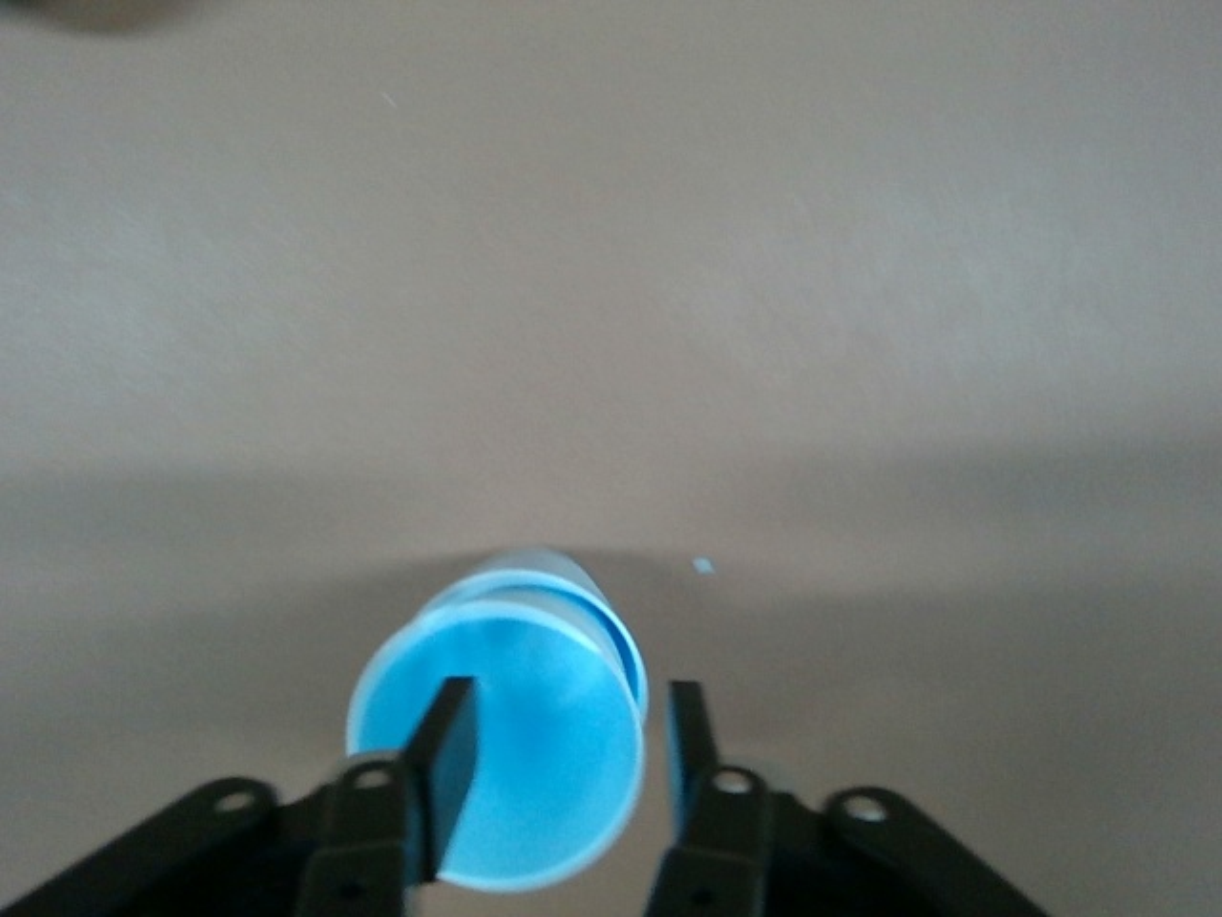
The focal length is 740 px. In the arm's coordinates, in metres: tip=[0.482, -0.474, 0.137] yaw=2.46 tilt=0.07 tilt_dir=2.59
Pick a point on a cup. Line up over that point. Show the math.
Cup: pixel (527, 625)
Going straight down, the gripper lands at: (569, 630)
Error right in the picture ≈ -0.014 m
Error up in the picture ≈ 0.003 m
Picture right, in the arm's axes = (cos(yaw), sin(yaw)) = (cos(2.46), sin(2.46)) = (-0.777, 0.630)
Picture up, in the arm's axes = (-sin(yaw), cos(yaw)) = (-0.630, -0.777)
Move = error right * picture right + error up * picture up = -0.014 * (-0.777, 0.630) + 0.003 * (-0.630, -0.777) = (0.009, -0.011) m
New position = tip + move = (0.482, -0.474) + (0.009, -0.011) = (0.491, -0.485) m
Distance to move = sqrt(0.009^2 + (-0.011)^2) = 0.014 m
Already lined up (within 0.02 m)? 0.014 < 0.02, so yes
